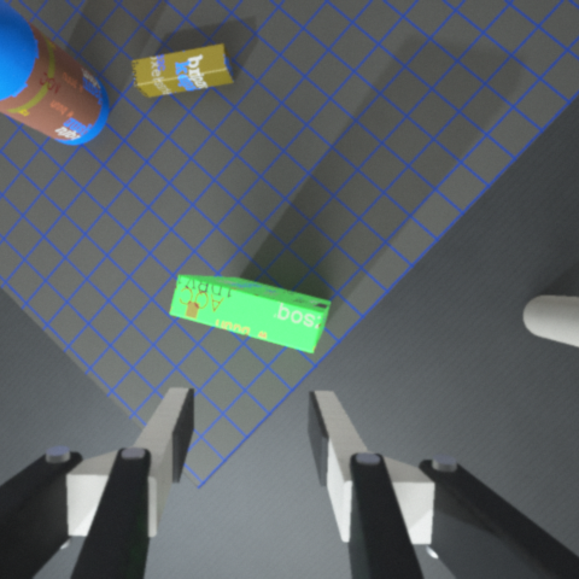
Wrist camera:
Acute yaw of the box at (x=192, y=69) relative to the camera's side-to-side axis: 6°
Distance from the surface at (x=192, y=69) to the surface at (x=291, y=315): 0.252 meters
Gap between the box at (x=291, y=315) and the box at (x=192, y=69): 0.163 meters
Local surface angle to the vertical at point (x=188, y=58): 90°
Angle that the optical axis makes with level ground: 84°
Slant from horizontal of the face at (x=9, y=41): 63°
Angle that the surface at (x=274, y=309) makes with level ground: 0°
